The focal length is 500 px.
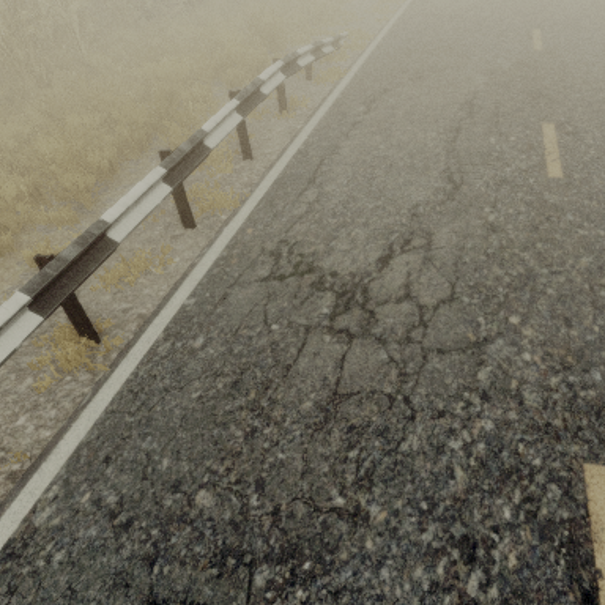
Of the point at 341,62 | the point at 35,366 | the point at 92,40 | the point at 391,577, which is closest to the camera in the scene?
the point at 391,577

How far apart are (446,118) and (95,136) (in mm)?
5570

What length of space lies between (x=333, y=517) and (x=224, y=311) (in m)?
2.36

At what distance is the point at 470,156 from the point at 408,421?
4.45 m

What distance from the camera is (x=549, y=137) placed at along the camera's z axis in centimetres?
673

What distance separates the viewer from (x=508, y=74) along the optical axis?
29.6ft

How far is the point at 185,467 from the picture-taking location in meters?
3.49

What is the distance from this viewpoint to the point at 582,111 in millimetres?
7376

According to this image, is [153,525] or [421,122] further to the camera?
[421,122]

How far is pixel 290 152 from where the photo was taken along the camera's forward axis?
7570 millimetres

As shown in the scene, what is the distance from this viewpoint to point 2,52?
10.7 metres

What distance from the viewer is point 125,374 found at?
4372 millimetres

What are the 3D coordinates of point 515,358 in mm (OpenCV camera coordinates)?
(1667, 437, 3698)

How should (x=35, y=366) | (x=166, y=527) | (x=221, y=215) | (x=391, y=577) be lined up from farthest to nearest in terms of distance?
(x=221, y=215), (x=35, y=366), (x=166, y=527), (x=391, y=577)

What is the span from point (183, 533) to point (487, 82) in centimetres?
874

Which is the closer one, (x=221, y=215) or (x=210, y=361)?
(x=210, y=361)

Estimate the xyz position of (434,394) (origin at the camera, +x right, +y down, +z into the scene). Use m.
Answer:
(0.97, 0.68, 3.56)

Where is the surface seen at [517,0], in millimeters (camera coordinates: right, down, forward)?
(6093, -8449, 13914)

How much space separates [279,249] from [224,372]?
1.78m

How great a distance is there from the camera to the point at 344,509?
2.99 m

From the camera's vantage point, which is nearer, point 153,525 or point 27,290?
point 153,525

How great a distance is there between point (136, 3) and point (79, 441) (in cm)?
1474

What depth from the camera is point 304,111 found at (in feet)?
30.3
